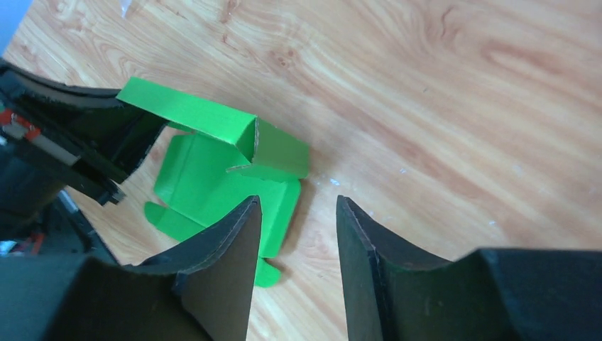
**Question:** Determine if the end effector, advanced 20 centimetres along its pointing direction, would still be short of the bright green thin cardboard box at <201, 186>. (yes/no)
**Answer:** No

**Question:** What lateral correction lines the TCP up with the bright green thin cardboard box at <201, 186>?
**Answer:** Should be 8.4 centimetres to the left.

